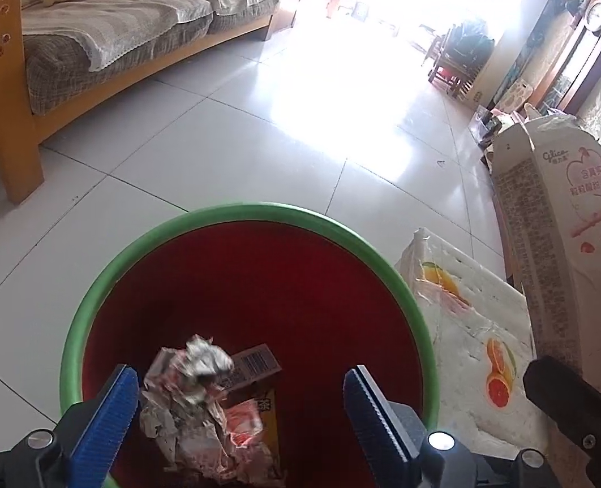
How much farther the spot at pixel (454, 279) is than the spot at pixel (99, 290) from the camera: 0.17 meters.
How much farther the spot at pixel (108, 192) is than the spot at pixel (357, 287) from the camera: 0.53 meters.
How much farther the spot at pixel (210, 135) is than the spot at pixel (223, 244) from the camera: 0.84 meters.
From the spot at pixel (210, 135) to the spot at pixel (454, 279) it is 0.96 meters.
The spot at pixel (372, 282) lies at a distance from the spot at pixel (108, 192) of about 0.79 meters.
